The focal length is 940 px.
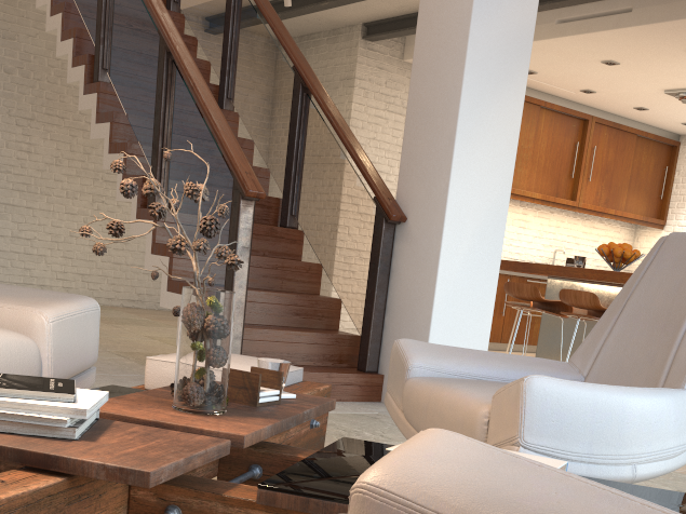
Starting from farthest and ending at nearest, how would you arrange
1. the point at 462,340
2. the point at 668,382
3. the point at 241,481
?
the point at 462,340, the point at 668,382, the point at 241,481

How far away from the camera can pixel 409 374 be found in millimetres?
3157

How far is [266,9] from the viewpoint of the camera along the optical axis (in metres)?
6.65

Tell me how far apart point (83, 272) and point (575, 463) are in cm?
829

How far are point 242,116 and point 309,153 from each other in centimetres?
94

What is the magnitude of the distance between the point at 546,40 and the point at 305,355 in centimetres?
449

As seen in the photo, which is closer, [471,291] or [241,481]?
[241,481]

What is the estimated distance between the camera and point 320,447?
10.1ft

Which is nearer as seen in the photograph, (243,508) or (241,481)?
(243,508)

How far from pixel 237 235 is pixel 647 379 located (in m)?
2.46

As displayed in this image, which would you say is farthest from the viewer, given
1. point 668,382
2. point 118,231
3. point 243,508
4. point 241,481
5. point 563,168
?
point 563,168

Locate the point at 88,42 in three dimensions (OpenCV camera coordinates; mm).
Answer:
(-1708, -1394, 6924)

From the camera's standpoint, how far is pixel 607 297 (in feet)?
22.2

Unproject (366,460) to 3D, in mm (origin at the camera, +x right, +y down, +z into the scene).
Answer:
(50, 435, 2012)

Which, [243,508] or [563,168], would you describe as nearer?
[243,508]

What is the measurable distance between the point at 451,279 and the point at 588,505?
404 centimetres

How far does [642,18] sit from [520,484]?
7.21 m

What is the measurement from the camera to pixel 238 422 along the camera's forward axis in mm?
2063

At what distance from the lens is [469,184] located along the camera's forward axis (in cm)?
517

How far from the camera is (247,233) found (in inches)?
193

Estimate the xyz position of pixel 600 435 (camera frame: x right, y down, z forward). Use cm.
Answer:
(69, 47, 246)

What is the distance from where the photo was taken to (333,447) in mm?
2115

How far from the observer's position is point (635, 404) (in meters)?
2.53
